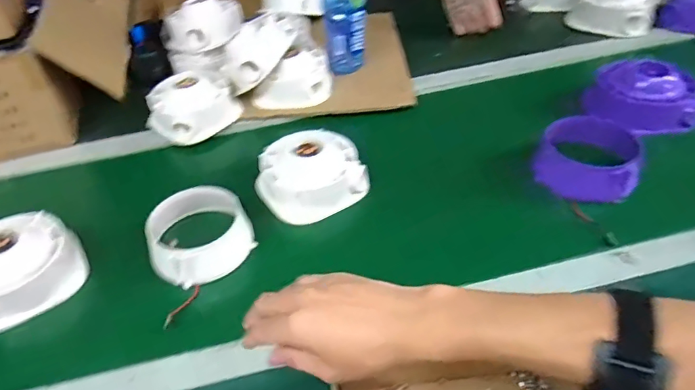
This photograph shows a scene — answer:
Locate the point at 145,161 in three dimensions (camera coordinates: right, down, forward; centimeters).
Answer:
(-35.8, -6.0, 82.5)

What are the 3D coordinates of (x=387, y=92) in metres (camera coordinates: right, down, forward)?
(0.067, -0.181, 0.862)

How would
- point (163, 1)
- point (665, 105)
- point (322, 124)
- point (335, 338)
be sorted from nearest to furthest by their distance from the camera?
point (335, 338) < point (665, 105) < point (322, 124) < point (163, 1)

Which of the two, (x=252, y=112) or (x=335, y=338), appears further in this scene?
(x=252, y=112)

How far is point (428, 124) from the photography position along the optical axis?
934 millimetres

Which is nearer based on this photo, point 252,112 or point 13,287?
point 13,287

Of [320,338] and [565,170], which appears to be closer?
[320,338]

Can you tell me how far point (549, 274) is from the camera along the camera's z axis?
55.4 cm

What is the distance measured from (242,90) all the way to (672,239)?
2.024 ft

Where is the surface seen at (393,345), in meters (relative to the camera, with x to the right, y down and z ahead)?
(0.029, 0.099, 0.320)

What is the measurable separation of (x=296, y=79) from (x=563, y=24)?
0.57 metres

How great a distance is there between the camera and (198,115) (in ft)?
2.45

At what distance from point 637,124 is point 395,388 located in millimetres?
578

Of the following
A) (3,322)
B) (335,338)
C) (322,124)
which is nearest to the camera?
(335,338)

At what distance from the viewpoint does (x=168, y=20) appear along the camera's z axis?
0.88 metres

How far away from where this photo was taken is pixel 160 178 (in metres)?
0.84

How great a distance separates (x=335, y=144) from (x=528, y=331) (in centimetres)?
42.3

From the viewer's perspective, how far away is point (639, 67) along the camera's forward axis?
29.92 inches

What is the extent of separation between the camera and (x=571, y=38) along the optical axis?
39.29 inches

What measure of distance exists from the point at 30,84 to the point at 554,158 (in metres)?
0.75

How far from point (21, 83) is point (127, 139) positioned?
0.627 ft

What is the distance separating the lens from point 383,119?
2.988ft

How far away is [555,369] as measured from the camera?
29.6 centimetres
